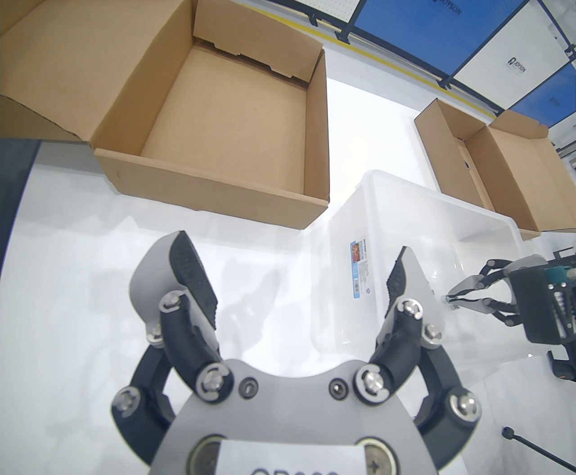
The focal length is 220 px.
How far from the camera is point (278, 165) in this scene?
30.9 cm

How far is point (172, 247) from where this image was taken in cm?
8.8

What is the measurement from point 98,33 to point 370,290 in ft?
1.350

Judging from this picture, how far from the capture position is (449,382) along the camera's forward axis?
67mm

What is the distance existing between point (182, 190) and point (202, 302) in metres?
0.151

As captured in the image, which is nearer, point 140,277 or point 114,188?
point 140,277

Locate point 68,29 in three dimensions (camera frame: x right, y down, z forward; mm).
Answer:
(-252, -245, 214)

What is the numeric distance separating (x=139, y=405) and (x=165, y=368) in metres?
0.017

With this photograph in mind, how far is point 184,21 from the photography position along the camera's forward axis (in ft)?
0.962

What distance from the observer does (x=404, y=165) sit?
42.6 centimetres

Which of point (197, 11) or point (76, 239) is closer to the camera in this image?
point (76, 239)

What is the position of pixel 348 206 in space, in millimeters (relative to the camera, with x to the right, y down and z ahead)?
(78, -39, 258)

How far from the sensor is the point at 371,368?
2.41 inches

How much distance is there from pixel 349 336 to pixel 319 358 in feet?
0.144

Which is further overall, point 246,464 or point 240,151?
point 240,151

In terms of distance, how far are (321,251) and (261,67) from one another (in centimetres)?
35.3

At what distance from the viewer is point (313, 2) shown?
155.5 cm

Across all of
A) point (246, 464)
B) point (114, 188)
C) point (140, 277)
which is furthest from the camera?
point (114, 188)

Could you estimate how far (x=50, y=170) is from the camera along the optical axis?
0.210 meters

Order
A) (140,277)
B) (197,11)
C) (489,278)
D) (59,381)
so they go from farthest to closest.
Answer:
1. (197,11)
2. (489,278)
3. (59,381)
4. (140,277)

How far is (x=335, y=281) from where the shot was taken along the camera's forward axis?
265 mm

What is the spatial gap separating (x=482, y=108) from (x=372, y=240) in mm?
3744

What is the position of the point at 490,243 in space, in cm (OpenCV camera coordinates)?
(34.4, 0.8, 33.9)
